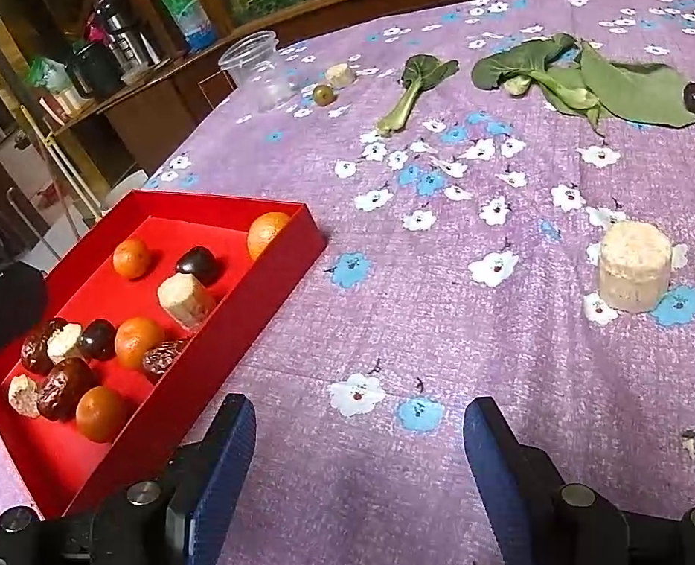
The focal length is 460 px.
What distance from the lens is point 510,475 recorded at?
83mm

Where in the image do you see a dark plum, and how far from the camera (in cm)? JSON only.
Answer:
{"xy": [693, 96], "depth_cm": 24.1}

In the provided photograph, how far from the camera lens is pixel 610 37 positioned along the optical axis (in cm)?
37.1

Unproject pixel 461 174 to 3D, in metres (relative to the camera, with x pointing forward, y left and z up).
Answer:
(0.287, -0.075, 0.071)

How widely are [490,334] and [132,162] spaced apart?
2324 mm

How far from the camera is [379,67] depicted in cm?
49.9

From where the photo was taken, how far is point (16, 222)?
2.95 meters

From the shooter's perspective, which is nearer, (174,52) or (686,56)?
(686,56)

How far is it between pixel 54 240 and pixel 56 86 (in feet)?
5.45

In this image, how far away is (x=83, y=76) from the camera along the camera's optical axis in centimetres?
140.7

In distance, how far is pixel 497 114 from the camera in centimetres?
32.7

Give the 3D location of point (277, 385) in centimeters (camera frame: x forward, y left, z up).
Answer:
(22.6, 3.6, -5.2)

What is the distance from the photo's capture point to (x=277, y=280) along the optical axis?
0.860ft

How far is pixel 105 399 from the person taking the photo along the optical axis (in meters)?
0.23

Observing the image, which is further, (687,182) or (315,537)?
(687,182)

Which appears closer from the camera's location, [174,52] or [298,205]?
[298,205]

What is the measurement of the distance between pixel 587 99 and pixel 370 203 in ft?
0.58

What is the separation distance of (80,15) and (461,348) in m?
2.36
